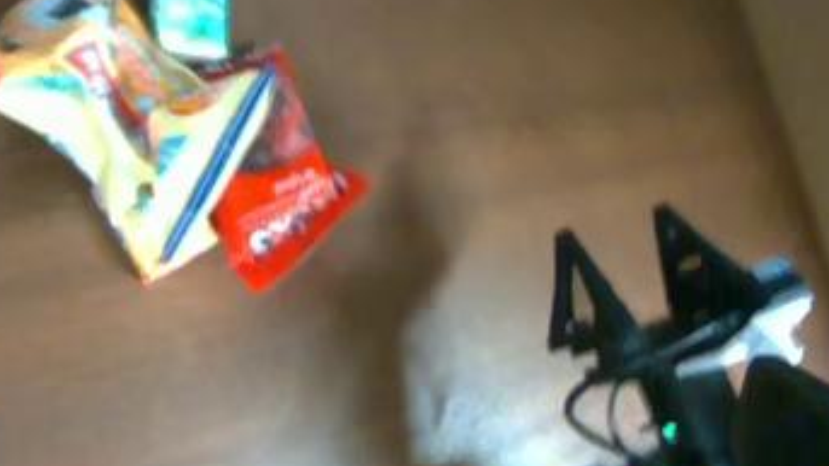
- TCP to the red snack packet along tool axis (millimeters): 385
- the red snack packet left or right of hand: left
